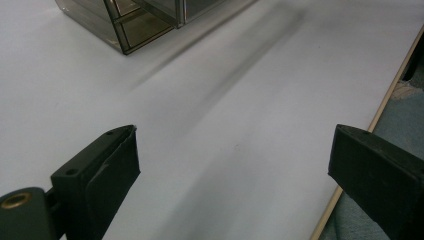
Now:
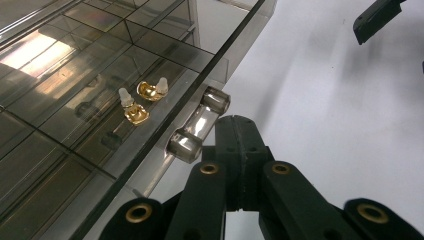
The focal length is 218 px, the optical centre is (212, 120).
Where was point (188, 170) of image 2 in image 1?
[240, 30]
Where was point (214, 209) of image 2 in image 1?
on the gripper
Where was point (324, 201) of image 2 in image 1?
on the gripper
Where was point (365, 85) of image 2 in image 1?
[372, 10]
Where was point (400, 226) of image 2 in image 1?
on the gripper
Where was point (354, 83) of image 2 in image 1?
[364, 8]
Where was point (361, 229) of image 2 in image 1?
on the gripper
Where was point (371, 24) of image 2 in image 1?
moved
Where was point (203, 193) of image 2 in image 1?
on the gripper
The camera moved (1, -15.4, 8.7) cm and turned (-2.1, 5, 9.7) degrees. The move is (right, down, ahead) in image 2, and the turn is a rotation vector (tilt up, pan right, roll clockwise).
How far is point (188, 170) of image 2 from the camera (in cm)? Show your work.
In image 1: (240, 30)
Lens distortion: small
Corrected for the turn = (240, 30) rotated by (2.1, -5, -9.7) degrees = (205, 19)
Parallax in y = 19 − 170 = -151 px
Pixels from centre = 19 − 120 = -101 px
Depth = (focal length × move down − pixels from centre × move ahead) / parallax = (218 × (-15.4) − (-101) × 8.7) / (-151) = (-3357.2 − (-878.7)) / (-151) = -2478.5 / (-151) = 16.4 cm
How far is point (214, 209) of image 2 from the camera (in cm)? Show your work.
In image 1: it moves with the camera, so can't triangulate
Depth ≈ 5.4 cm
